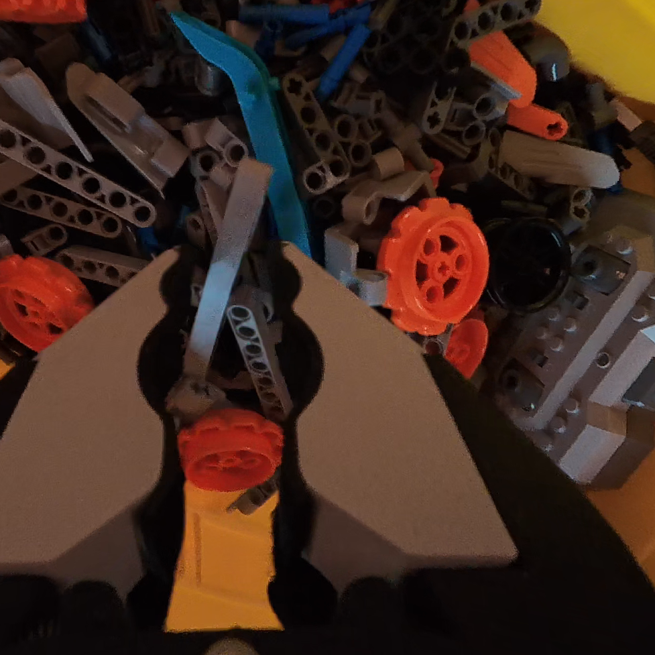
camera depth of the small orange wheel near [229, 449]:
16.0 centimetres.
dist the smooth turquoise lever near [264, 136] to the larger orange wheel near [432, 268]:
6.3 centimetres.
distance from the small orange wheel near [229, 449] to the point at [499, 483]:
9.8 centimetres.
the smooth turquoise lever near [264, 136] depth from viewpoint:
14.4 centimetres.
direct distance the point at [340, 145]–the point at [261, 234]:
3.4 centimetres.
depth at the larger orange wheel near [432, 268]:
16.7 centimetres.
